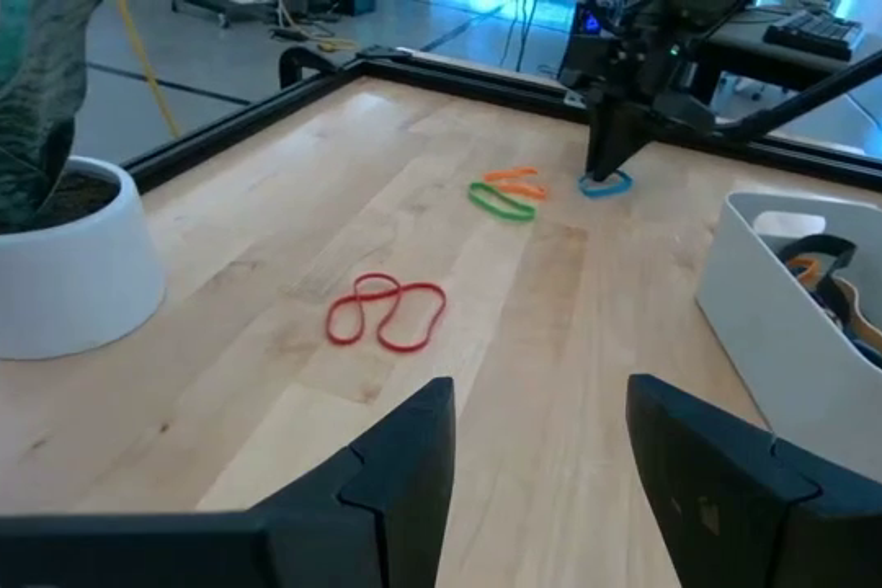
if the hand moves 70 mm straight ahead, does it still fall short of the potted plant at pixel <62, 268>
Return JSON. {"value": true}
Relative to the gripper, how far over to the left or right is the potted plant at pixel <62, 268> in mm? Return JSON. Use signs: + is right. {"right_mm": -217}
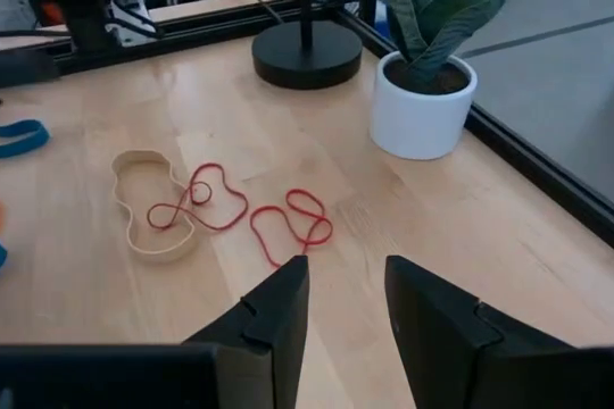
if the hand moves 370 mm straight ahead, does it still fall short of the potted plant at pixel <425, 84>
Return JSON. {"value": false}
Relative to the gripper, how far over to the left or right is the potted plant at pixel <425, 84> in mm? Return JSON. Count right as positive. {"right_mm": 100}
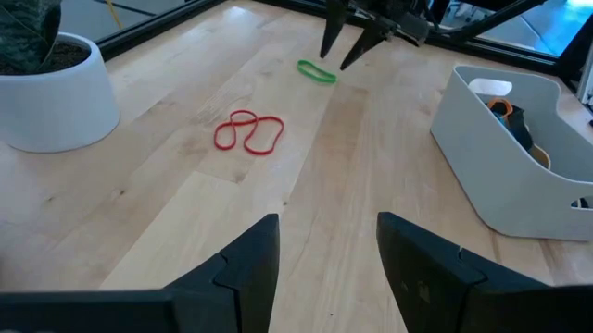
if the hand moves 110 mm straight ahead, does it still fall short of the potted plant at pixel <58, 106>
Return JSON. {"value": true}
Relative to the gripper, how far over to the left or right is the potted plant at pixel <58, 106> in mm? Return JSON. Use signs: + is right. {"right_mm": -210}
